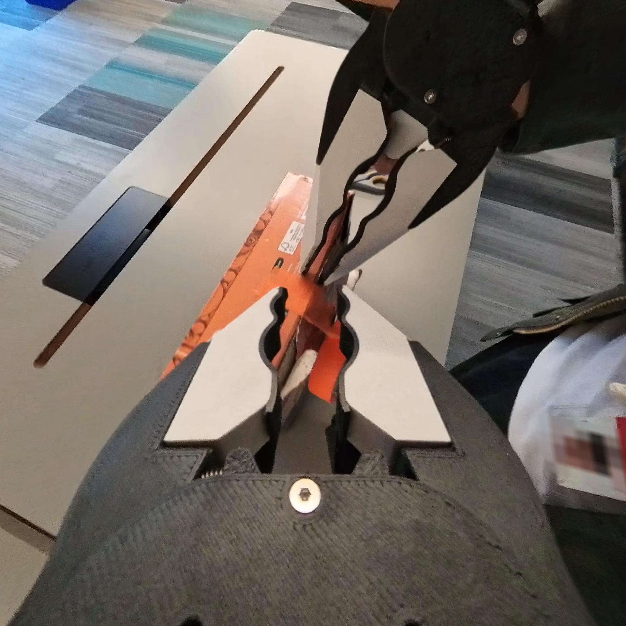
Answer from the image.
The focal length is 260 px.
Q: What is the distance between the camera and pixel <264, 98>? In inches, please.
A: 26.9 inches
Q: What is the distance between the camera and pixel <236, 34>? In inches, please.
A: 88.7 inches
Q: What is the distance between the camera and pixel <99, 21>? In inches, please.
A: 91.3 inches
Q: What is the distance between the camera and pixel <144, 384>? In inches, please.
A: 15.9 inches
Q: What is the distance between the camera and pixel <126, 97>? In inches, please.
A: 74.8 inches
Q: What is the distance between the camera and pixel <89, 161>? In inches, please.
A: 64.8 inches
